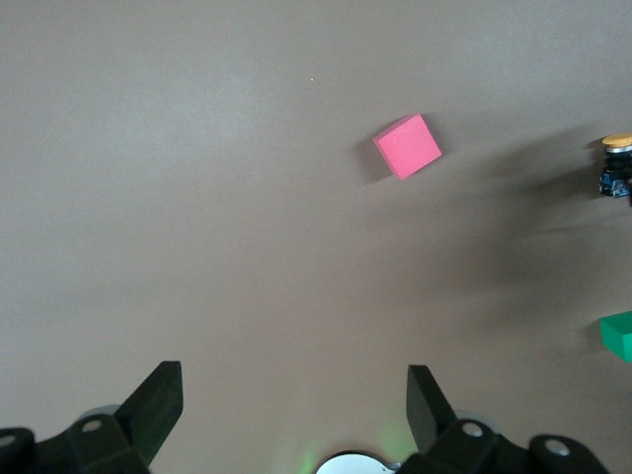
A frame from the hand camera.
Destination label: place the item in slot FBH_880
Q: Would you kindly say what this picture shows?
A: A pink block, part of a green block and a small dark jar-like object with a yellowish-orange top lie on a plain greyish surface, with black gripper fingers at the bottom edge.
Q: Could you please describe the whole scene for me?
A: The camera looks down on a mostly bare, greyish surface with a pink block in the upper part of the view. At the right edge are a dark, patterned object with a yellowish-orange top and a partly visible green block. Two black gripper fingers reach in from the bottom, with a rounded white object partly visible between them.
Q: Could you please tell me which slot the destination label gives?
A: The label gives slot FBH_880.
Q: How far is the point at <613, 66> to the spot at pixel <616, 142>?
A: Looks like 9.9 cm.
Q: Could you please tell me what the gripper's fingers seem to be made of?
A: Black plastic, perhaps with metal screws
